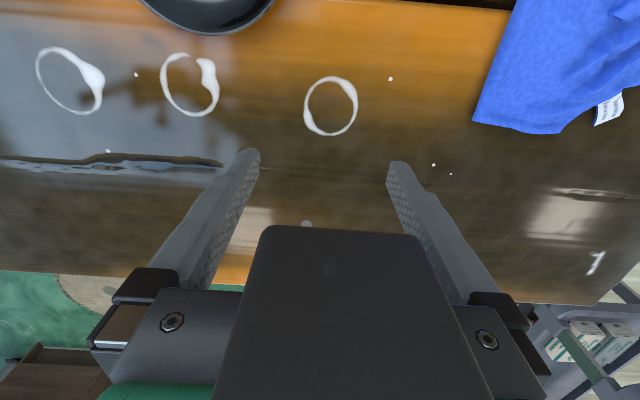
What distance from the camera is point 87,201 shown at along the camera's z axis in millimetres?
415

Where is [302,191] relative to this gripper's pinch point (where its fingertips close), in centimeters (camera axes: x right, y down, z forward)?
(-2.9, 0.8, 23.4)

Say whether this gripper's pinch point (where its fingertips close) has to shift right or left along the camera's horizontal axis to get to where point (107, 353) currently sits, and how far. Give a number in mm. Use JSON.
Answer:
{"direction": "left", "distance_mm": 50}

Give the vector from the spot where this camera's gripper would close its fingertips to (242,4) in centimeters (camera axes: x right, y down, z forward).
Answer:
(-8.0, -17.5, 9.8)

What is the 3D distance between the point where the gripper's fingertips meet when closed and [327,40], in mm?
203

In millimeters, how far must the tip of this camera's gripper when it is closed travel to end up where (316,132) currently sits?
197

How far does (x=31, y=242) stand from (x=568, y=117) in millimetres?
845

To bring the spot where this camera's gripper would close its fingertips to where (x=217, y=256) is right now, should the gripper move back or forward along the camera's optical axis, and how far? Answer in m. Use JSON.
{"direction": "back", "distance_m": 0.068}

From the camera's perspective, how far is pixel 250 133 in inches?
13.93

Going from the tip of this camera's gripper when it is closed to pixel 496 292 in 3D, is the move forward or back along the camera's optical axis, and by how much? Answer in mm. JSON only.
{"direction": "back", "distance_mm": 87}

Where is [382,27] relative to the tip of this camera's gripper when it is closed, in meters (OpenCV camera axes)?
(0.065, -0.167, 0.121)

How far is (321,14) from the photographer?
0.283 m

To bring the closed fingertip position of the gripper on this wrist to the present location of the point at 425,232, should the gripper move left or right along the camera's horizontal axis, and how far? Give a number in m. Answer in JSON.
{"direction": "right", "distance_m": 0.040}

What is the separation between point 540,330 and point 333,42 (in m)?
1.381

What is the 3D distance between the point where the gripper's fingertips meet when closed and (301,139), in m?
0.202

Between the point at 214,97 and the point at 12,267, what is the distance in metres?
0.540

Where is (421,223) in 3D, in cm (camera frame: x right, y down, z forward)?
(4.3, 1.0, 11.2)

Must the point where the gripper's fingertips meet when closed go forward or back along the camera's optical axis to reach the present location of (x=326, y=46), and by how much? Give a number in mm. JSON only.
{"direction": "forward", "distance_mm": 131}

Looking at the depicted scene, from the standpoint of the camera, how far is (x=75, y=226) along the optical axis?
17.43 inches

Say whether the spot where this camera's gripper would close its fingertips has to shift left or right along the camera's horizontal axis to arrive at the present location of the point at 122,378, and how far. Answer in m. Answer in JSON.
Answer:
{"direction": "left", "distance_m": 0.037}
